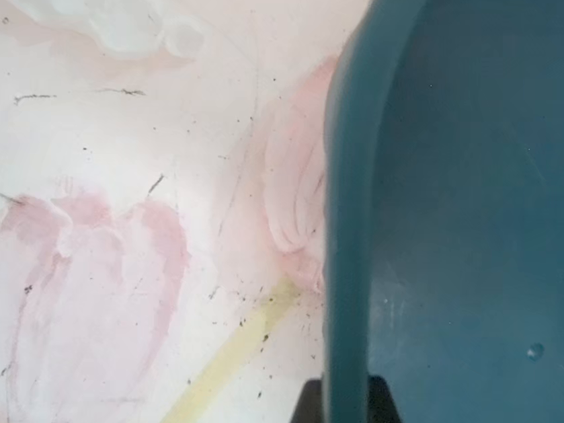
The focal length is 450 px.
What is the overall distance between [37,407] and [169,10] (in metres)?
0.162

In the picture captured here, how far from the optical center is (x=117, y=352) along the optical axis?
0.204 metres

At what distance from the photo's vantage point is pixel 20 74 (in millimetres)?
208

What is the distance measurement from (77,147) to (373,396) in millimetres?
165

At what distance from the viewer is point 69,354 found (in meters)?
0.207

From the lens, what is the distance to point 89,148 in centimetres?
20.5

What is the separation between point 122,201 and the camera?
0.666 feet

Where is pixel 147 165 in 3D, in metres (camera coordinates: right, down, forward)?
(-0.055, -0.020, 0.201)

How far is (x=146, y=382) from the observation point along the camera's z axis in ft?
0.666

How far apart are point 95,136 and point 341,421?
0.171 metres

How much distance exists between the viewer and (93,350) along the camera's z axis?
0.206 metres

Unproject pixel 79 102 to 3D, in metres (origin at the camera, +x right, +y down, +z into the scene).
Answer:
(-0.085, -0.045, 0.205)

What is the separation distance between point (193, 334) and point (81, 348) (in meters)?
0.046

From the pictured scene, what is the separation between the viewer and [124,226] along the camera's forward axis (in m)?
0.203

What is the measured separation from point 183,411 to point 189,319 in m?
0.034

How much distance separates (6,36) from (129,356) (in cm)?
13.9

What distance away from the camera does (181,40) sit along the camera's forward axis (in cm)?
19.8

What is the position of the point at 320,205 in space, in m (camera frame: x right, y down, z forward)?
(0.017, -0.003, 0.191)
